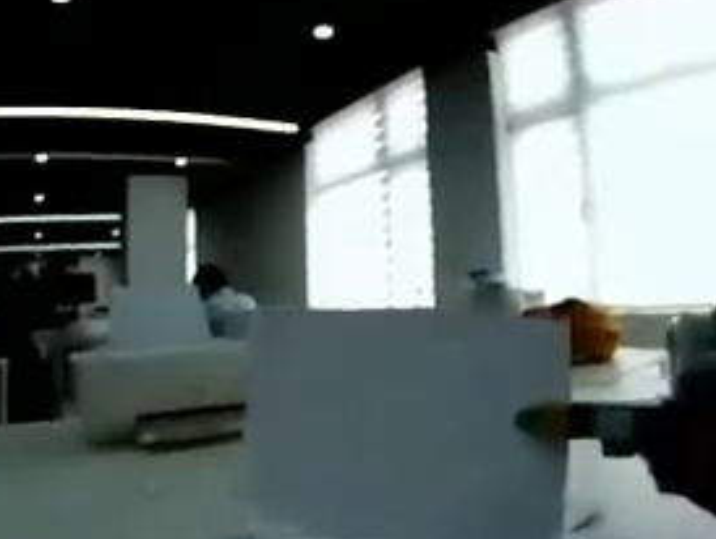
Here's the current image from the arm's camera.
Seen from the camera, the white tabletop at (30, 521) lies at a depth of 0.5 m.
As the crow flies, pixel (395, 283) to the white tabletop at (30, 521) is 3.8 m.
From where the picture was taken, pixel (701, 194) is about 2.2 m away.
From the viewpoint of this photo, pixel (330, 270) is 5.0 m away.
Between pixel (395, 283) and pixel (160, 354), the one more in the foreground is pixel (160, 354).
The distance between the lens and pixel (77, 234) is 5.8 m.
